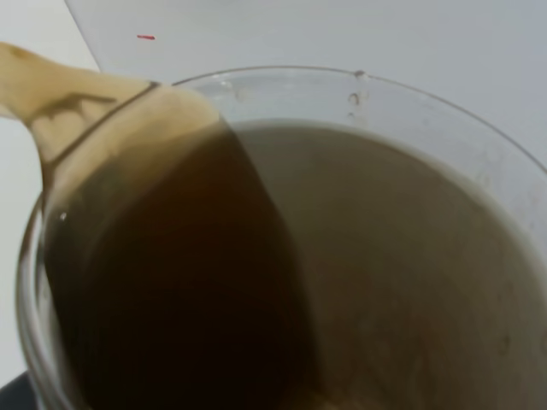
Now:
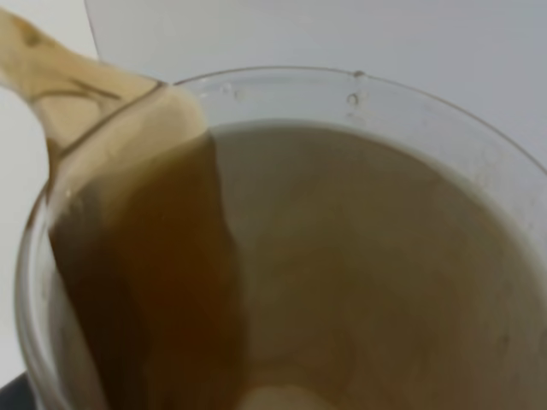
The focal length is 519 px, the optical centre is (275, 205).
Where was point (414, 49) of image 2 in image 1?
[415, 31]
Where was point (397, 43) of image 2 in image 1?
[396, 30]
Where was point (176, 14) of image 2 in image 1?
[182, 58]
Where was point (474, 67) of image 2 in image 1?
[480, 33]
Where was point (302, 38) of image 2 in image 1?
[303, 49]
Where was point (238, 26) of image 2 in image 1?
[241, 54]
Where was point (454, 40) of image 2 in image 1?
[452, 12]
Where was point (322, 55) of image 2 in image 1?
[327, 60]
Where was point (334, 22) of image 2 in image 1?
[330, 26]
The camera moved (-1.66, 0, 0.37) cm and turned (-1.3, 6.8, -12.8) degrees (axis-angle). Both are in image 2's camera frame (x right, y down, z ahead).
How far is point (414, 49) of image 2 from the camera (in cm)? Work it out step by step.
Match in image 1: (415, 31)
Lens distortion: small
Without the rotation = (415, 31) rotated by (1.3, -6.8, 12.8) degrees = (387, 51)
Parallax in x = 387 − 414 = -27 px
Pixels from centre = 387 − 275 = 112 px
Depth = (focal length × move right − pixels from centre × move ahead) / parallax = (519 × (-1.66) − 112 × 0.37) / (-27) = (-861.54 − 41.44) / (-27) = -902.98 / (-27) = 33.4 cm
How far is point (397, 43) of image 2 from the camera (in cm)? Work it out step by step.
Match in image 1: (396, 30)
Lens distortion: small
Without the rotation = (396, 30) rotated by (1.3, -6.8, 12.8) degrees = (370, 45)
Parallax in x = 370 − 397 = -27 px
Pixels from centre = 370 − 275 = 95 px
Depth = (focal length × move right − pixels from centre × move ahead) / parallax = (519 × (-1.66) − 95 × 0.37) / (-27) = (-861.54 − 35.15) / (-27) = -896.69 / (-27) = 33.2 cm
